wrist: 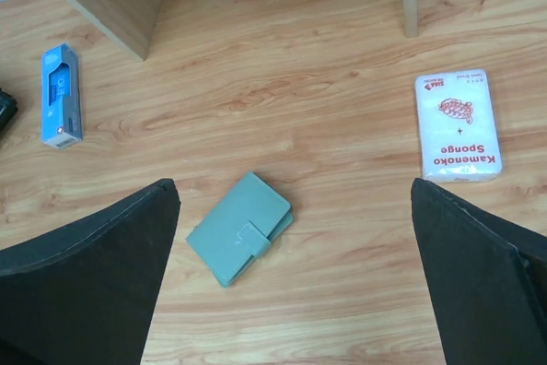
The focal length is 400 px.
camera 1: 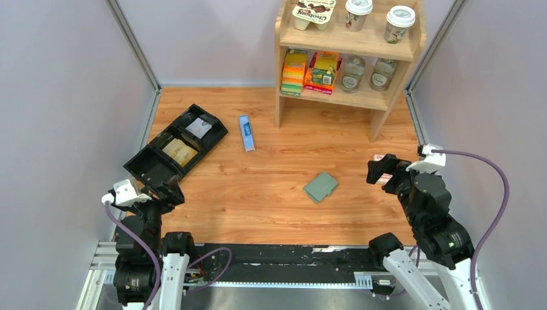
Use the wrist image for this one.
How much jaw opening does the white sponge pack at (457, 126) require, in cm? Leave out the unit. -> 7.2
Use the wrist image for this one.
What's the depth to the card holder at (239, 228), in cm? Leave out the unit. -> 41.7
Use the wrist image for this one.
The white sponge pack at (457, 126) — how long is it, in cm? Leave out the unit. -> 11.3
